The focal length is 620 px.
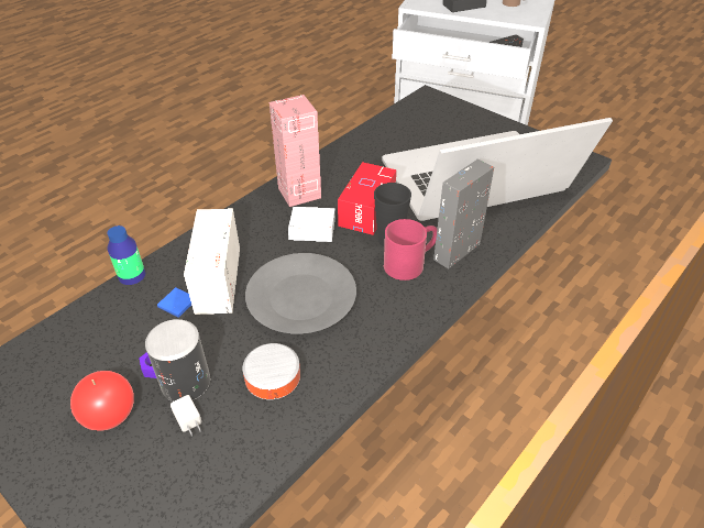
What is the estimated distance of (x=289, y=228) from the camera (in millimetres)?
1171

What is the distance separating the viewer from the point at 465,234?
110.7 cm

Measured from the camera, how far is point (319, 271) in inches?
43.85

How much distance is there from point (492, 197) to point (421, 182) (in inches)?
6.01

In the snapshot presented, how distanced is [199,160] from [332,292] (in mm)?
1933

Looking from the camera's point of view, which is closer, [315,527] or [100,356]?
[100,356]

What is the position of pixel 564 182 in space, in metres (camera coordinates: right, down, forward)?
(0.430, -0.165, 1.260)

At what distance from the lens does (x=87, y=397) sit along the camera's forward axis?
0.85 metres

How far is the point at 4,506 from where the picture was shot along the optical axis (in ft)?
5.48

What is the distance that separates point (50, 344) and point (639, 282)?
1.98m

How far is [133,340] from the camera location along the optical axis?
39.89 inches

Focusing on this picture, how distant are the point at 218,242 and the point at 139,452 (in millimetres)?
350

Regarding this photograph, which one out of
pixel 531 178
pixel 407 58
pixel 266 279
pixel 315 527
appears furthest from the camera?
pixel 407 58

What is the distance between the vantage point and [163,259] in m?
1.15

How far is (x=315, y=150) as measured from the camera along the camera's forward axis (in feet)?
3.91

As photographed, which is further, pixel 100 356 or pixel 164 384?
pixel 100 356

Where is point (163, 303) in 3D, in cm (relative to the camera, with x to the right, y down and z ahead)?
(-32.1, 6.7, 106.3)
